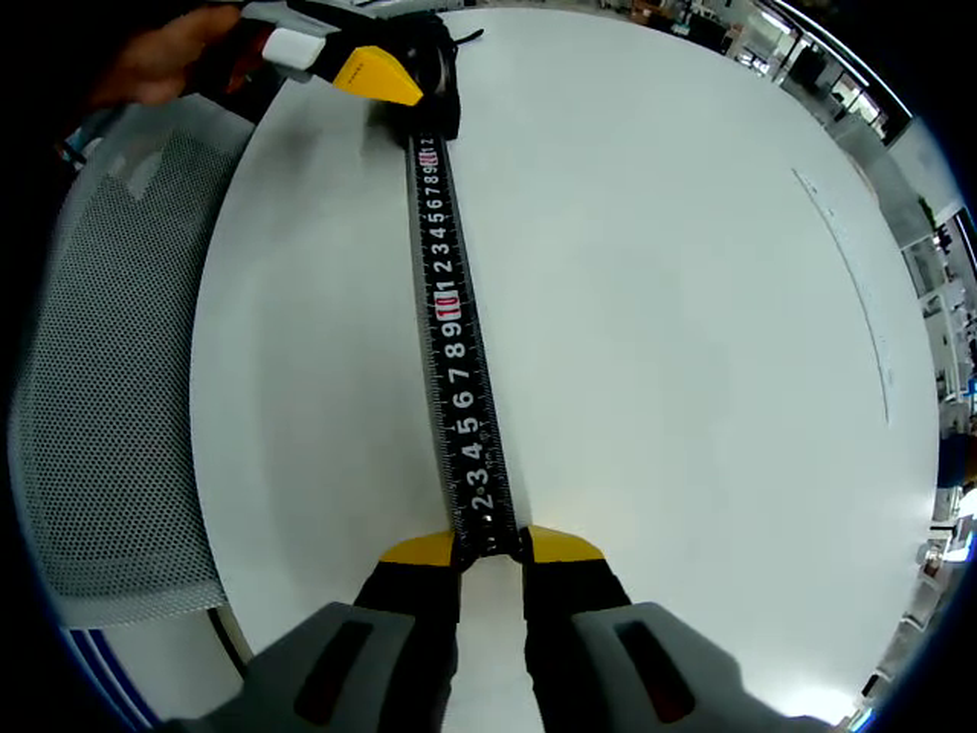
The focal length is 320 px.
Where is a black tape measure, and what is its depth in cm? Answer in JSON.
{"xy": [455, 370], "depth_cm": 12.4}
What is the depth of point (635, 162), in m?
0.166
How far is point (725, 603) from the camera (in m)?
0.115
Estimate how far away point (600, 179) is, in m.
0.161
